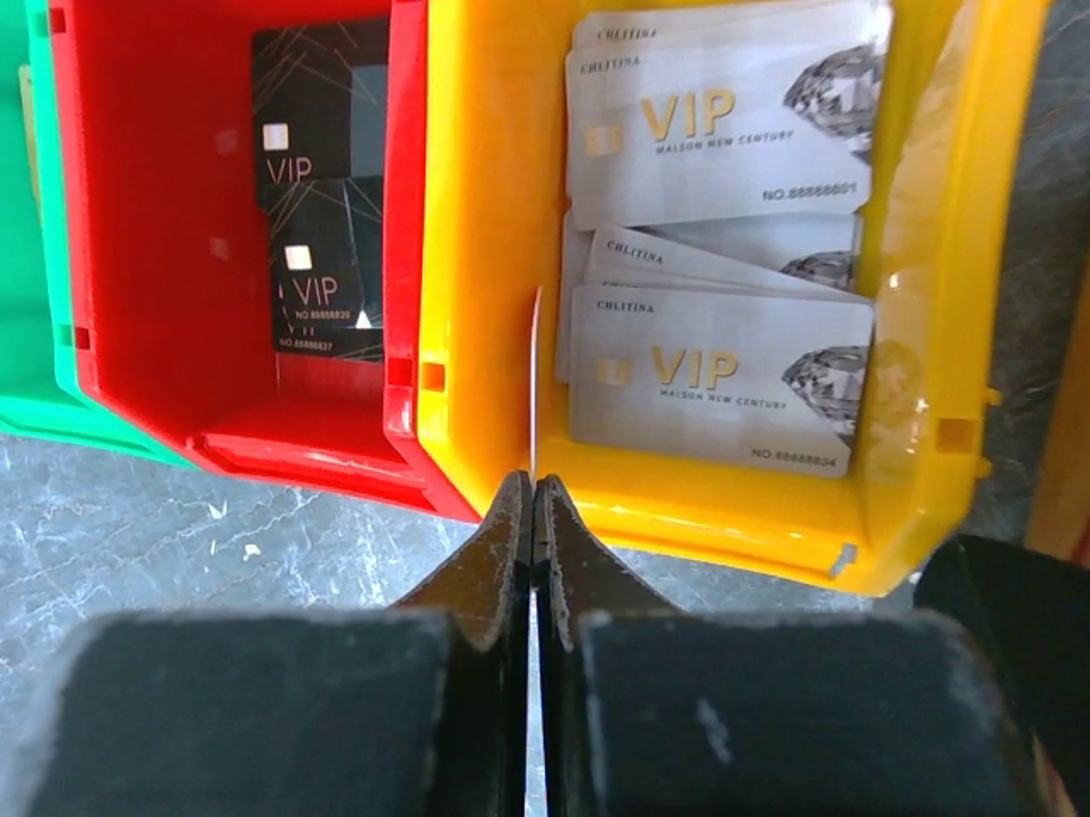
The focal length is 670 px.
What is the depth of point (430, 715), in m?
0.032
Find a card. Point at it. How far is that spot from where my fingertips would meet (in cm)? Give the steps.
Where the fingertips would meet: at (532, 489), depth ~ 14.9 cm
Card: at (705, 375), depth ~ 20.8 cm
Ahead = object depth - fingertip depth = 20.8 - 14.9 = 5.9 cm
Right of the fingertips ~ 5.3 cm
Down from the fingertips ~ -2.9 cm
Total distance = sqrt(ahead**2 + right**2 + down**2) = sqrt(5.9**2 + 5.3**2 + (-2.9)**2) = 8.4 cm
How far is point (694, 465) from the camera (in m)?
0.211
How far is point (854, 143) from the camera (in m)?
0.182
